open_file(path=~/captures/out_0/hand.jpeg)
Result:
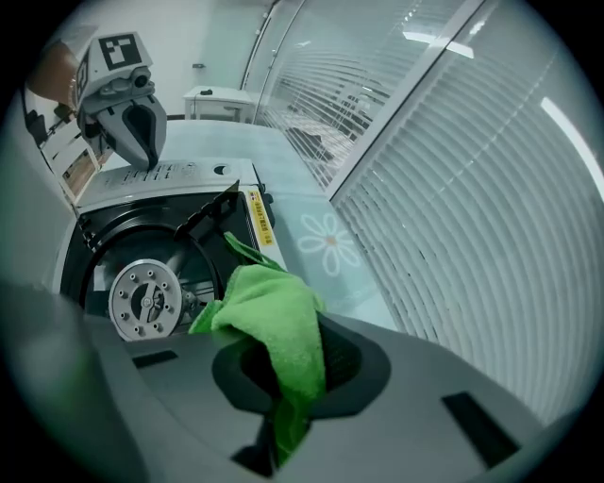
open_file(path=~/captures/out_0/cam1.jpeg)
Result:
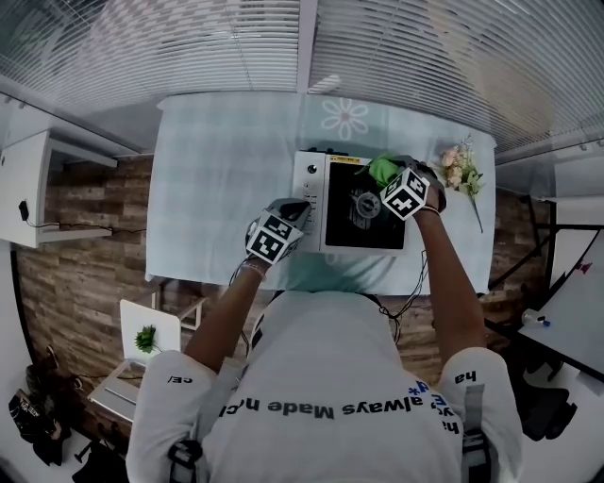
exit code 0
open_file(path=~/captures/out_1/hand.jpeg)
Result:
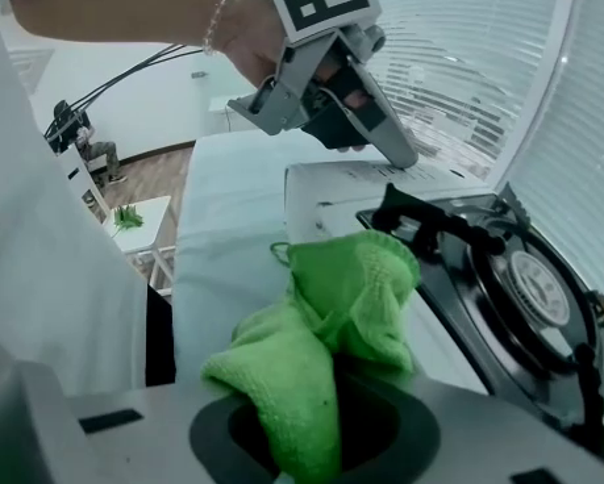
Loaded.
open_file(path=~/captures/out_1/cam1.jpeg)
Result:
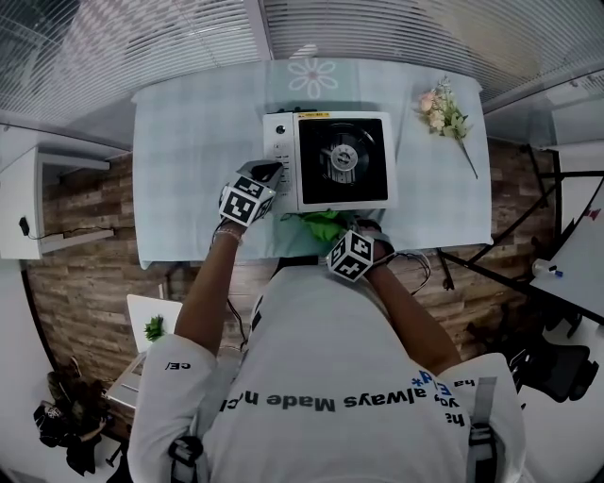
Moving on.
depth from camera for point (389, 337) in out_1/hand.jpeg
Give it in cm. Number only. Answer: 7.8
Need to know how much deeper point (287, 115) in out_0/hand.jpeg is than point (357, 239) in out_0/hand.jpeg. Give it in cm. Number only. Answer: 22.0
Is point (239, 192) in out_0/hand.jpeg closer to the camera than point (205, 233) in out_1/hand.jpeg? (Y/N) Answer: Y
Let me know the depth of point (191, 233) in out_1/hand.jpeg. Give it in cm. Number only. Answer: 22.4
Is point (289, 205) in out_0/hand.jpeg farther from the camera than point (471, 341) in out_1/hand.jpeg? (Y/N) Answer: Y
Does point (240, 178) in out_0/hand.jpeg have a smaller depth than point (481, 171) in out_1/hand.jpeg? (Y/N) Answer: Y
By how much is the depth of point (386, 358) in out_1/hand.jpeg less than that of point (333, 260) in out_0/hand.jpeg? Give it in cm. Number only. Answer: 20.0
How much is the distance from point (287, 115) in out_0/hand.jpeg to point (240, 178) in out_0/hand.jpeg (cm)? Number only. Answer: 66.2
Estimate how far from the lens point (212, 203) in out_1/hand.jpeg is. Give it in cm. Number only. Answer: 27.1
